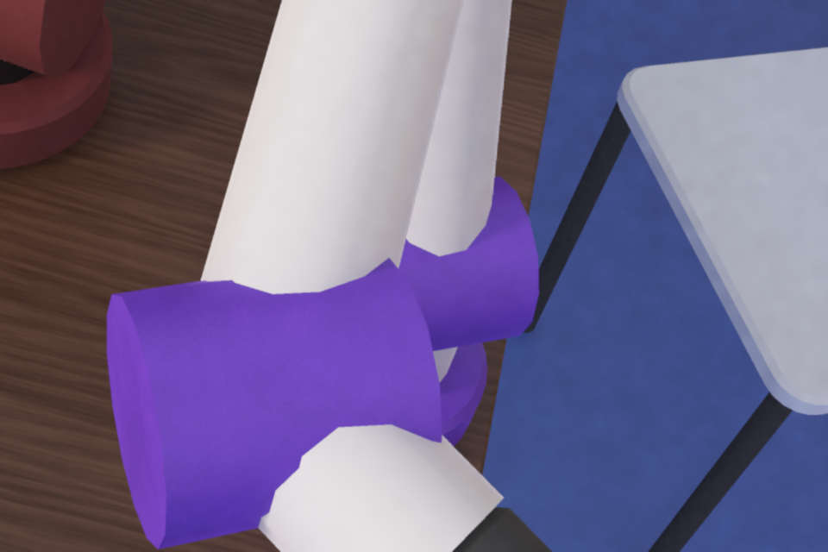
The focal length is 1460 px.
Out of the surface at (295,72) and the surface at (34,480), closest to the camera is the surface at (295,72).
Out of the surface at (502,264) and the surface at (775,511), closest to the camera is the surface at (502,264).
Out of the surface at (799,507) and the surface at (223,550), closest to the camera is the surface at (223,550).
